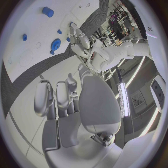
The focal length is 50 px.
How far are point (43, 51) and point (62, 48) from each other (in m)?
0.17

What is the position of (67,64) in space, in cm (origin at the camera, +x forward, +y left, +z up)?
(126.3, 41.0, 44.4)

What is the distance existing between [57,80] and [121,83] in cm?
128.1

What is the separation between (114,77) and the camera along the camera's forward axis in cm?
258.5

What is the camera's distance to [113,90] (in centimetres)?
246.6

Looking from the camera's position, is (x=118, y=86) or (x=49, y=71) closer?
(x=118, y=86)

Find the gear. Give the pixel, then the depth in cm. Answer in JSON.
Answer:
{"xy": [55, 44], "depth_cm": 19.1}

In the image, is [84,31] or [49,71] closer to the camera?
[84,31]

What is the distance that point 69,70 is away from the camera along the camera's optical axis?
1304 mm

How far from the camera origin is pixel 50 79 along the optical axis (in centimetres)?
94.1

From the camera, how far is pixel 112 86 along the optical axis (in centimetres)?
253.6

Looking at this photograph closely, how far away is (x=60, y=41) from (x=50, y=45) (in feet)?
0.18

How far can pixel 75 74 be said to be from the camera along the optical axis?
4.739ft

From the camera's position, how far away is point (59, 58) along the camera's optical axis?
0.41m

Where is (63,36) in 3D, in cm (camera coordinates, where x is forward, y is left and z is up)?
(21.2, 10.9, 22.2)

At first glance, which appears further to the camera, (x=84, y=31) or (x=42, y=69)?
(x=84, y=31)

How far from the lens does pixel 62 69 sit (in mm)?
1174

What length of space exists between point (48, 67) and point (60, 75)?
859mm
